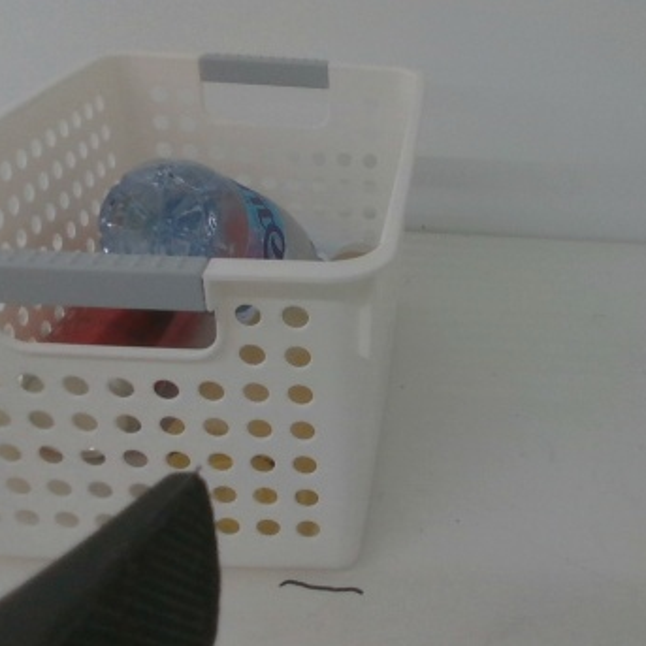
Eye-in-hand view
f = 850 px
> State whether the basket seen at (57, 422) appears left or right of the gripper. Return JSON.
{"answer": "left"}
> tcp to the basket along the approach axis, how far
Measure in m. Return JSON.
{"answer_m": 0.154}
